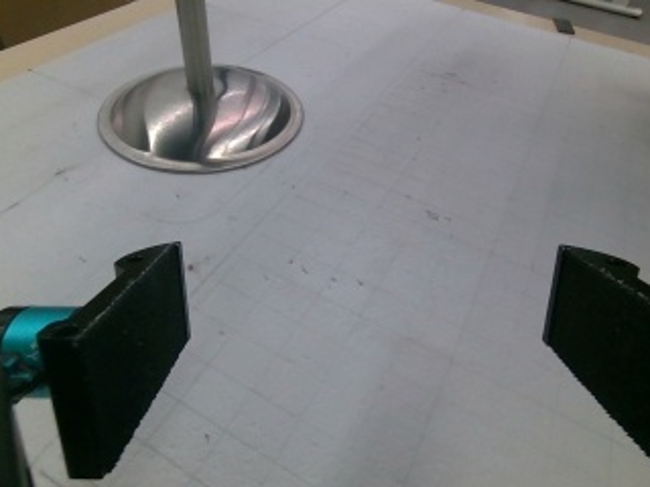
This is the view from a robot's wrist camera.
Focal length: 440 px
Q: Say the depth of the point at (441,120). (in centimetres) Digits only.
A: 36.1
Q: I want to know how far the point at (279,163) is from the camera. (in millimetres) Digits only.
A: 303
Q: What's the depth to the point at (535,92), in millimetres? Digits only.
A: 413
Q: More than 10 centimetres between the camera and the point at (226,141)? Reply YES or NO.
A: YES.
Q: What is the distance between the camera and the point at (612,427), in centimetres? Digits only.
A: 19.4
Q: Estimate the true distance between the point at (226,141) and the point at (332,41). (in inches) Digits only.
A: 8.3
